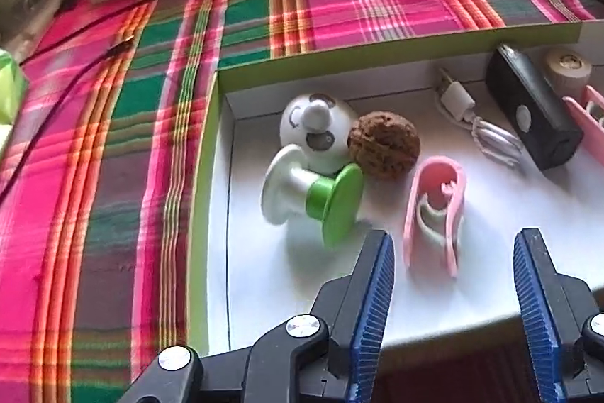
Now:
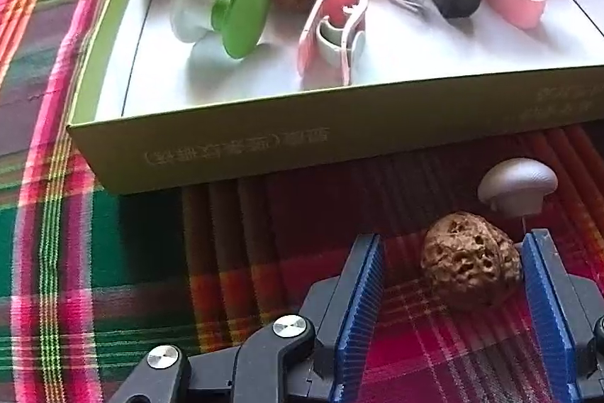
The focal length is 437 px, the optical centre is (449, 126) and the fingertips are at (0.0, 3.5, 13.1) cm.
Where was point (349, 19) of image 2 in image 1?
[451, 202]
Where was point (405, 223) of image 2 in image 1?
out of view
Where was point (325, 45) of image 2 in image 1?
[428, 234]
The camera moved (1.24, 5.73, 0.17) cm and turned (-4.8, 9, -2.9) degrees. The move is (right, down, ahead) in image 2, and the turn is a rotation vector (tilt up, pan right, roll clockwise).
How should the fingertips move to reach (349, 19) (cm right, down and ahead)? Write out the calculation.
In image 1: (451, 202)
Lens distortion: small
Without the rotation = (451, 202) rotated by (4.8, -9, 2.9) degrees = (379, 164)
Parallax in y = 164 − 19 = 145 px
Pixels from centre = 164 − 126 = 38 px
Depth = (focal length × move down − pixels from centre × move ahead) ÷ parallax = (437 × 5.73 − 38 × 0.17) ÷ 145 = (2504.01 − 6.46) ÷ 145 = 2497.55 ÷ 145 = 17.2 cm
Right of the camera ≈ -4.1 cm
Down from the camera ≈ -4.4 cm
From the fingertips = (right, down, depth) − fingertips = (-4.1, -4.4, 17.2) − (0.0, 3.5, 13.1) = (-4.1, -7.9, 4.1) cm
Between the fingers? no
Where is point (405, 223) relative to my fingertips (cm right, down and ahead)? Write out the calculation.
In image 1: out of view, so can't triangulate
Depth by eye ≈ 13.7 cm
Right of the camera = (x − centre x) × depth ÷ focal length = (405 − 449) × 13.7 ÷ 437 = -1.4 cm
Down from the camera = (y − centre y) × depth ÷ focal length = (223 − 126) × 13.7 ÷ 437 = 3.0 cm
From the fingertips = (right, down, depth) − fingertips = (-1.4, 3.0, 13.7) − (0.0, 3.5, 13.1) = (-1.4, -0.5, 0.6) cm
Between the fingers? maybe
